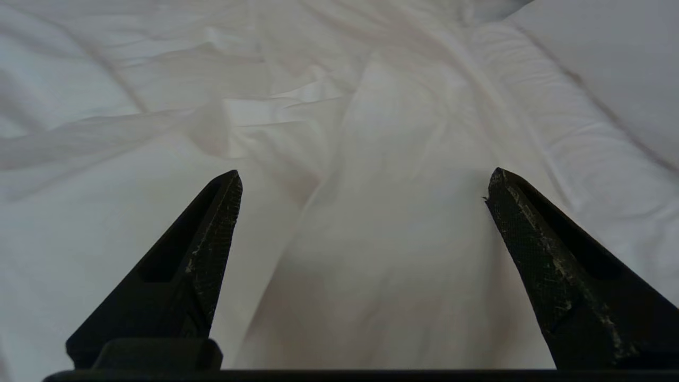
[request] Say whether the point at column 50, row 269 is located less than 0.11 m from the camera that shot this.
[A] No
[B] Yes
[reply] A
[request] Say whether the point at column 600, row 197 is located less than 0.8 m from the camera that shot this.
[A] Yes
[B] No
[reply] A
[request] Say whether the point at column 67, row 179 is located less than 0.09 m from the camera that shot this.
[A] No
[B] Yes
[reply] A
